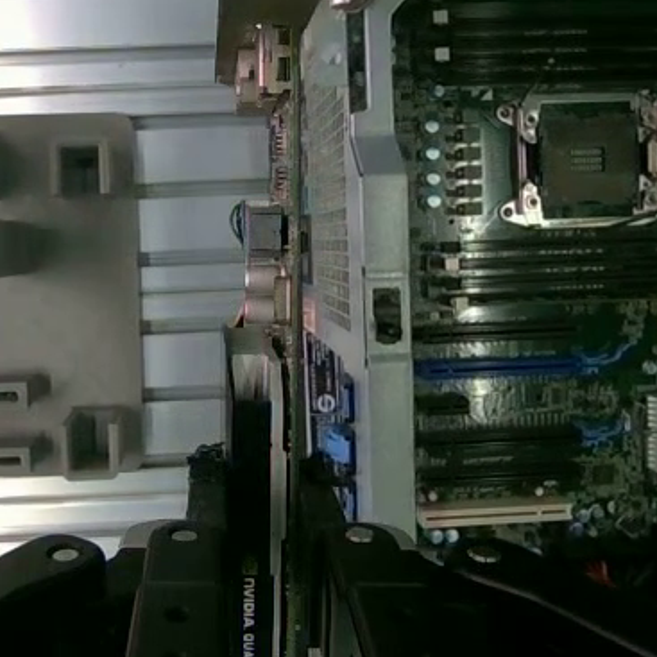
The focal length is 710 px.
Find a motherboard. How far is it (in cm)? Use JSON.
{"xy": [605, 151], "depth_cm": 39.6}
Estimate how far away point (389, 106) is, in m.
0.259
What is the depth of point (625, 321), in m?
0.401
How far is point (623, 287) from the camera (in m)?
0.399
